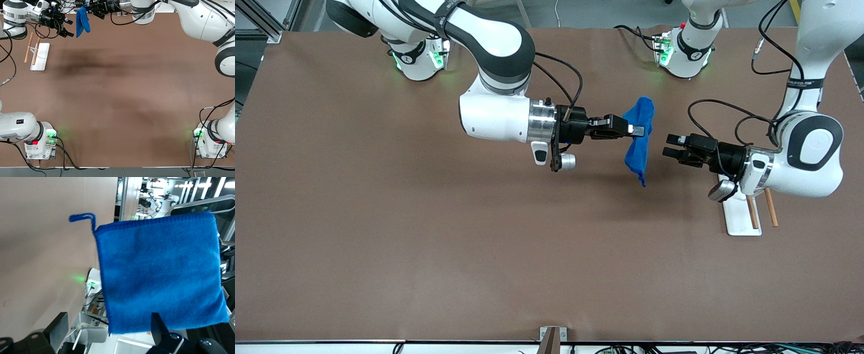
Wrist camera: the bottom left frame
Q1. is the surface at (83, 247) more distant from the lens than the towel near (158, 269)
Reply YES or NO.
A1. YES.

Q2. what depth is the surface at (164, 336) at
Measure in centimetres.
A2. 11.1

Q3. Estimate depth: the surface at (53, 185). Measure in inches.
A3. 20.7

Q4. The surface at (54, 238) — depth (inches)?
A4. 23.1

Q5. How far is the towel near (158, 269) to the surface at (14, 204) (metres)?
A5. 0.430

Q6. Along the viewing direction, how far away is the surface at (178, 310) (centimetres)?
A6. 17.2

